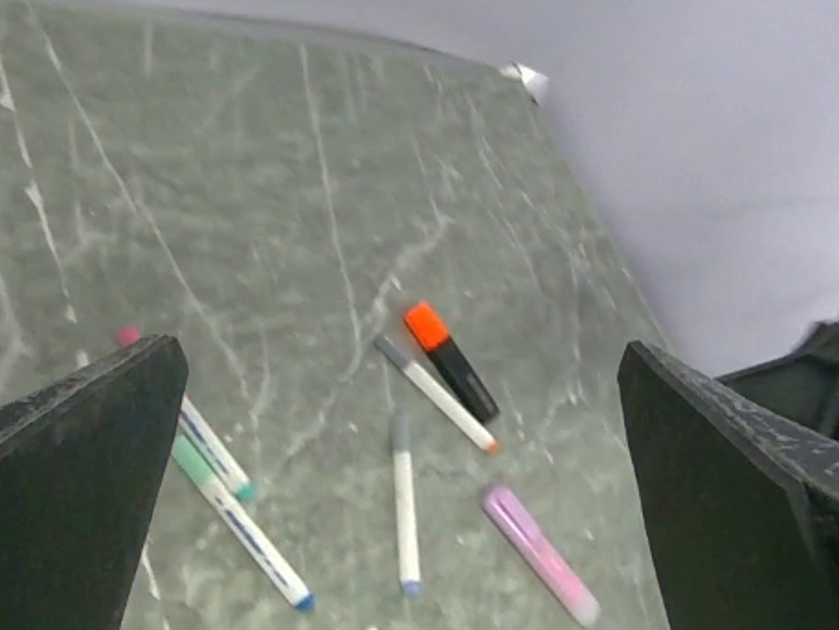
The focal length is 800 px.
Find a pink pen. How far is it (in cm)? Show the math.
Position in the image: (511, 518)
Edge pixels: (489, 489), (592, 623)
Apparent size = sqrt((592 - 489)**2 + (623 - 489)**2) = 169 px
True size ~ 12.2 cm
Distance from the camera = focal length * true size / apparent size = 800 * 12.2 / 169 = 57.8 cm
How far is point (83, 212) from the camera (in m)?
0.503
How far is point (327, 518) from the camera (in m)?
0.495
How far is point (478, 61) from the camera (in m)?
0.927
